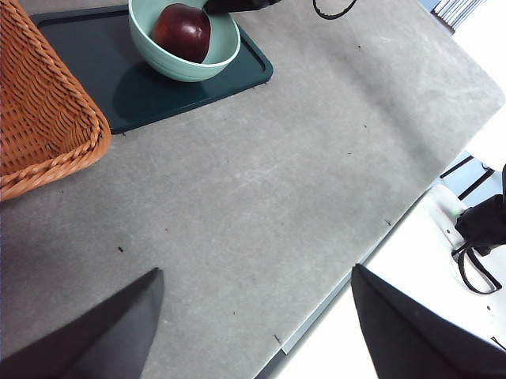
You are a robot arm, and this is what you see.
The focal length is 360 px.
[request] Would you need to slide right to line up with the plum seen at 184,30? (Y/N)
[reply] N
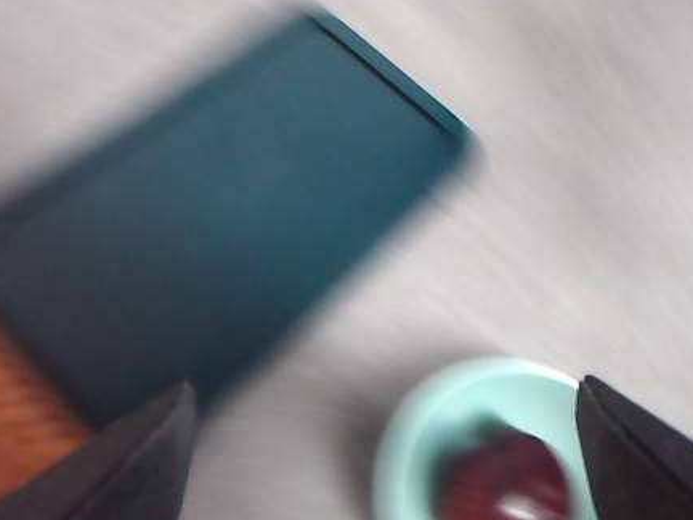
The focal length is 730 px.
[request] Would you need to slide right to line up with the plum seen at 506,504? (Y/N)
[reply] Y
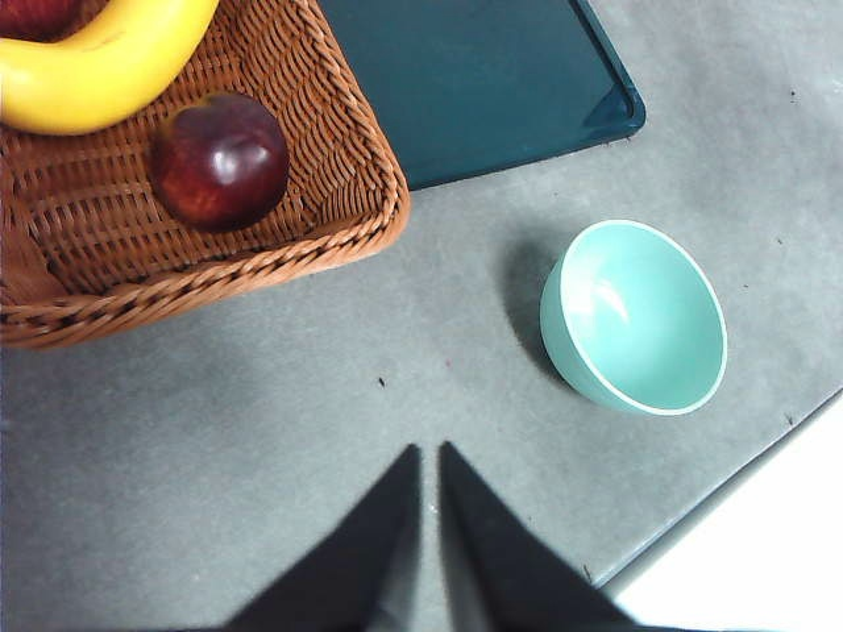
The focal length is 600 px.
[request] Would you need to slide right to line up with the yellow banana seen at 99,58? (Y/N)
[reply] N
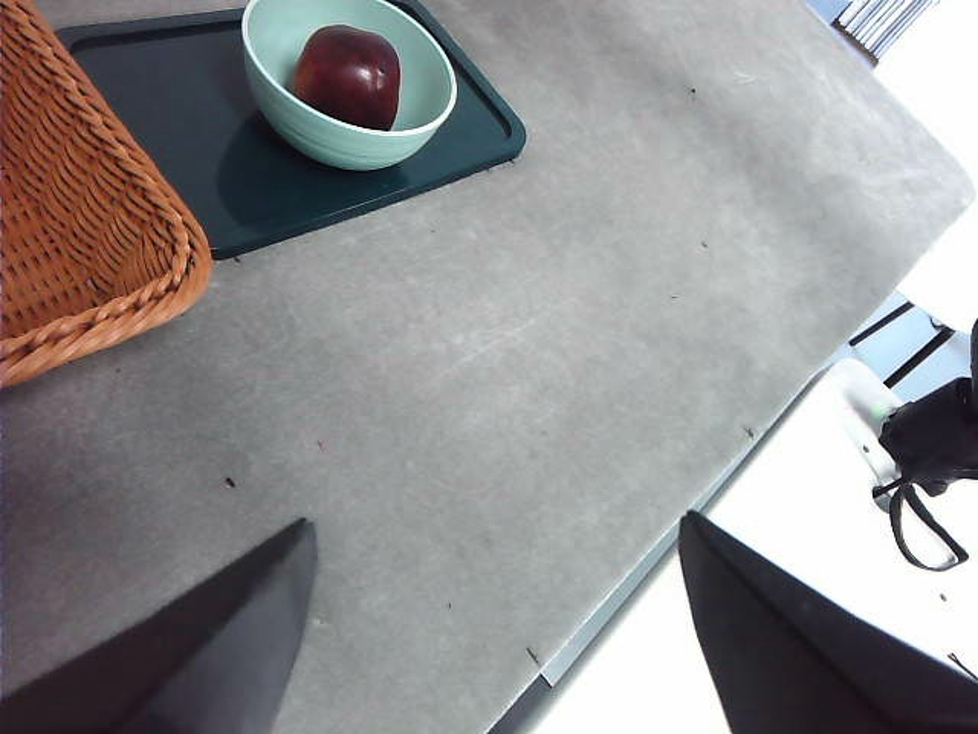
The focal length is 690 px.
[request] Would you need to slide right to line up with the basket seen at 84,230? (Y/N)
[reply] N
